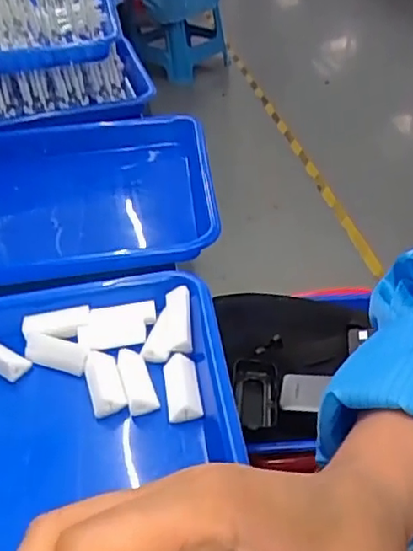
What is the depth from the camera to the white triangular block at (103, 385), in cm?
39.0
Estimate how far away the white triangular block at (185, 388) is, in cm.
38.5
